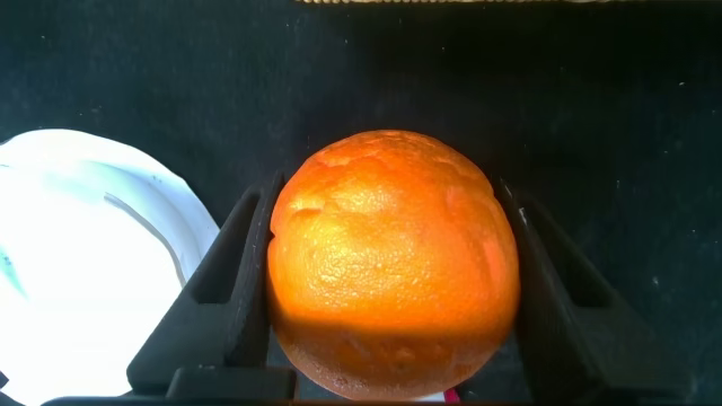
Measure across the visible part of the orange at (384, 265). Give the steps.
Physical span ≈ 6.0 cm
Endpoints: (267, 265), (518, 265)
Span in pixels = 518 - 267 = 251 px
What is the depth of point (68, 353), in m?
0.136
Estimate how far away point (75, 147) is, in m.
0.120
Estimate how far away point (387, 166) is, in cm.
8.6
